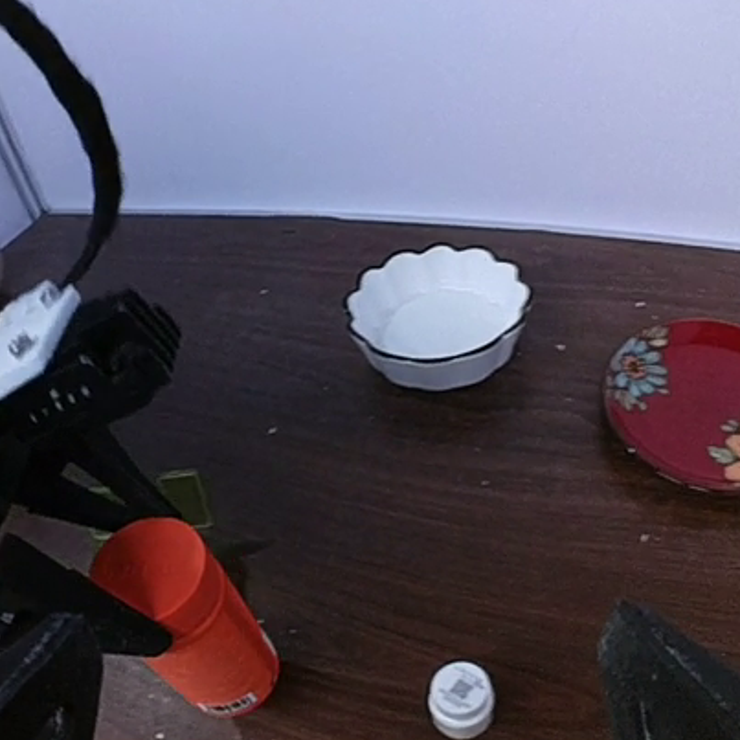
A sideways reach starts at the orange bottle near (156, 566) and ends at the small white bottle near (459, 689). Which image direction is that, right or left?
right
If you subtract the horizontal image position of the orange bottle near (156, 566) from that of the small white bottle near (459, 689), measured from the left edge, is the result positive?
yes
Pushing a blind up over this picture from the bottom, which disappears first: the orange bottle near (156, 566) or the small white bottle near (459, 689)?
the small white bottle
Going by the picture, should the red plate near (707, 399) be shifted right or left to make it more off-centre?
right
